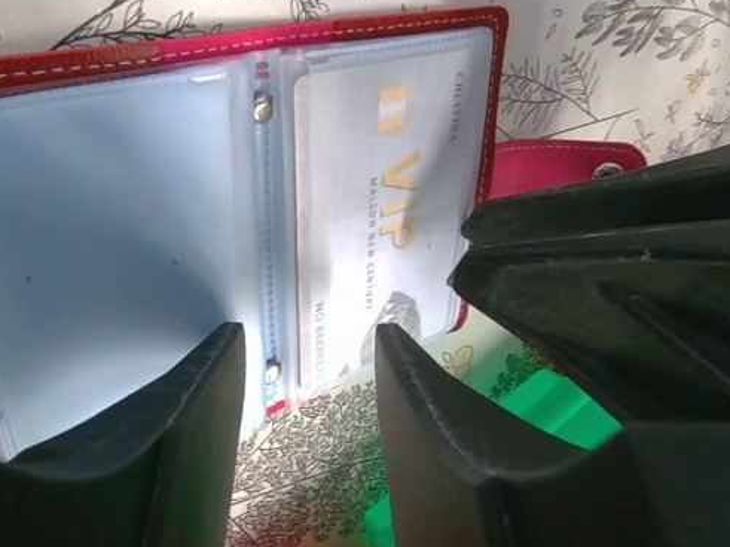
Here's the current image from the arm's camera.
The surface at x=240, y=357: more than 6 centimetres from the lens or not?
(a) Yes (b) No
a

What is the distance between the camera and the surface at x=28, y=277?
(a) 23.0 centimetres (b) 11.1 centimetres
b

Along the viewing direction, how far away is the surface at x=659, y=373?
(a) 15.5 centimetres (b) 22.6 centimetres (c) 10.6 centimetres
a

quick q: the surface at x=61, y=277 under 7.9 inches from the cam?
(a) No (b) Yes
b

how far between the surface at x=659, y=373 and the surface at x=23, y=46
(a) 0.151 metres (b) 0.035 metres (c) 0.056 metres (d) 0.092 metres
a

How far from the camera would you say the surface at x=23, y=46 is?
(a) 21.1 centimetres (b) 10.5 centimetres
b

